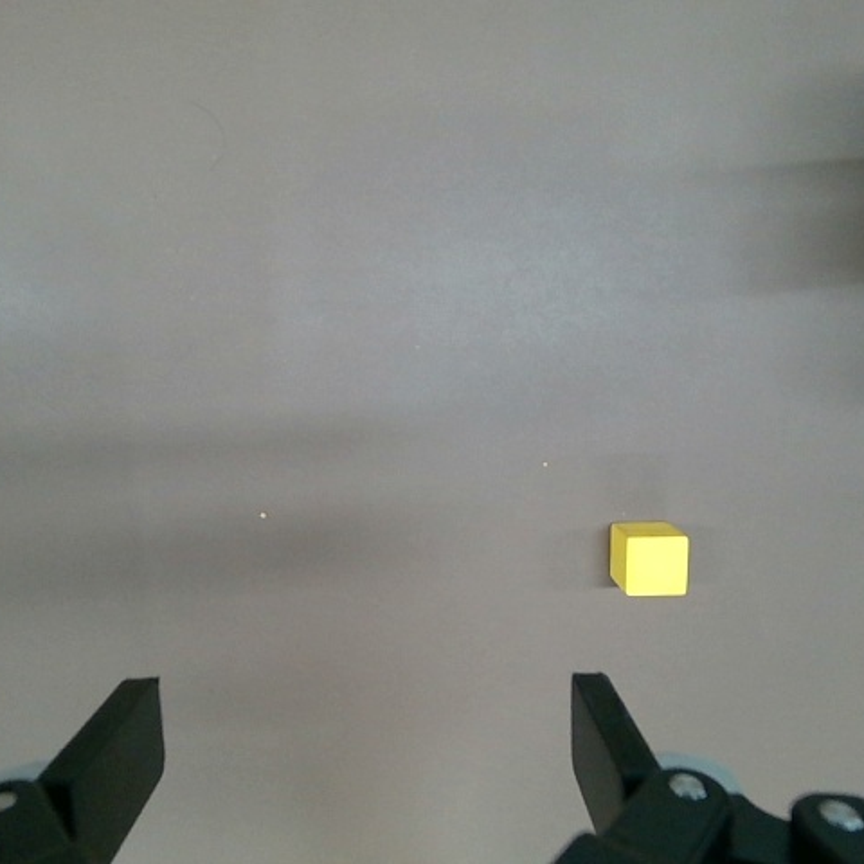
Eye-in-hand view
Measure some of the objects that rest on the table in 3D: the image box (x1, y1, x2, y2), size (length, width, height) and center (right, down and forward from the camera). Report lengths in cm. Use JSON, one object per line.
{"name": "yellow cube", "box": [610, 522, 689, 596], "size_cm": [5.2, 4.8, 4.9], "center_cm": [17.8, 10.3, 58.7]}

